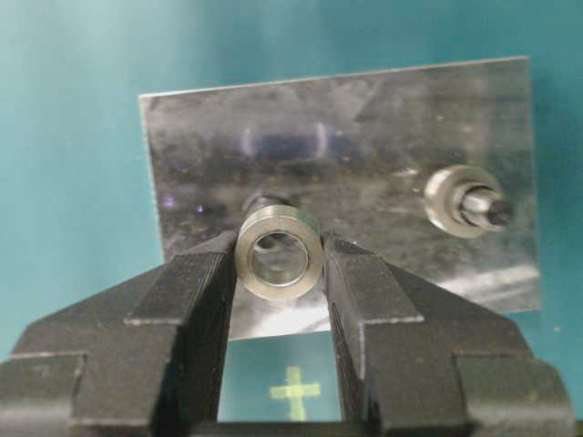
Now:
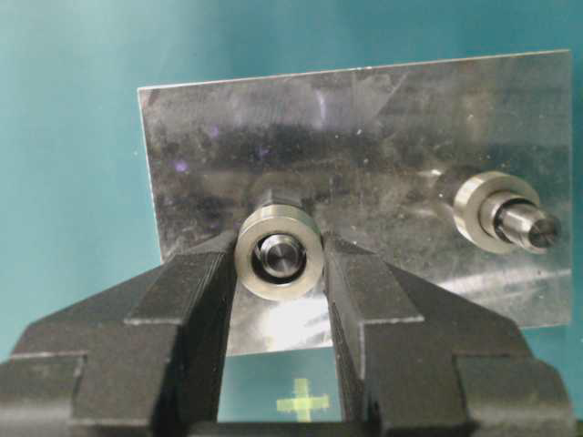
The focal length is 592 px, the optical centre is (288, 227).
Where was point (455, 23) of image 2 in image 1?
[427, 36]
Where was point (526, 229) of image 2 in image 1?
[484, 210]
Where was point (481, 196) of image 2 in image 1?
[448, 186]
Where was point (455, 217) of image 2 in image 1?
[427, 208]
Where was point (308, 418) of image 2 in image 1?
[301, 406]
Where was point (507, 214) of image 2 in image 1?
[468, 198]
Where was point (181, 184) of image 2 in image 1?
[180, 182]
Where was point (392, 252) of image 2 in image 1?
[372, 243]
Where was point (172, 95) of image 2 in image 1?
[171, 101]
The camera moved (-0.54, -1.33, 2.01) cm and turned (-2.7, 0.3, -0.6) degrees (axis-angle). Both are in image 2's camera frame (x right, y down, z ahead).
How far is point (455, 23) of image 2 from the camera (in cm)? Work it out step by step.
In image 1: (427, 36)
Lens distortion: small
Corrected for the turn = (427, 36) rotated by (2.7, -0.3, 0.6) degrees = (428, 6)
Parallax in x = 428 - 455 = -27 px
Pixels from centre = 428 - 288 = 140 px
Depth = (focal length * move right - pixels from centre * move ahead) / parallax = (592 * (-0.54) - 140 * 2.01) / (-27) = (-319.68 - 281.4) / (-27) = -601.08 / (-27) = 22.3 cm
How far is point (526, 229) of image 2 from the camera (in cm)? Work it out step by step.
In image 1: (484, 210)
Lens distortion: small
Corrected for the turn = (484, 210) rotated by (2.7, -0.3, 0.6) degrees = (481, 184)
Parallax in x = 481 - 526 = -45 px
Pixels from centre = 481 - 288 = 193 px
Depth = (focal length * move right - pixels from centre * move ahead) / parallax = (592 * (-0.54) - 193 * 2.01) / (-45) = (-319.68 - 387.93) / (-45) = -707.61 / (-45) = 15.7 cm
